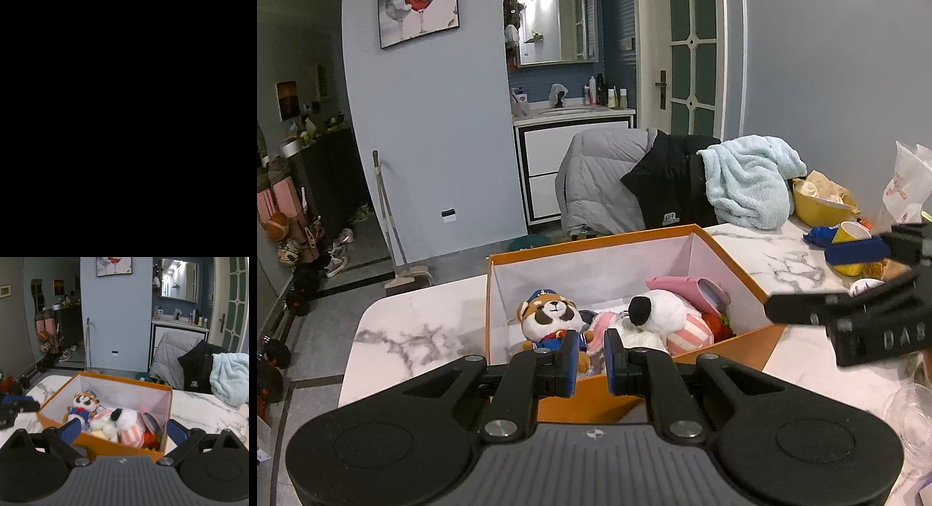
I want to know how far the spot at pixel (34, 352) is from the camera. Report lengths in feet.
Answer: 7.6
whether the box near (107, 446) is farther from the viewer than the spot at pixel (198, 372)
Answer: nope
If I'm looking through this camera, how far away is the spot at pixel (45, 387) (feet)?
Answer: 1.9
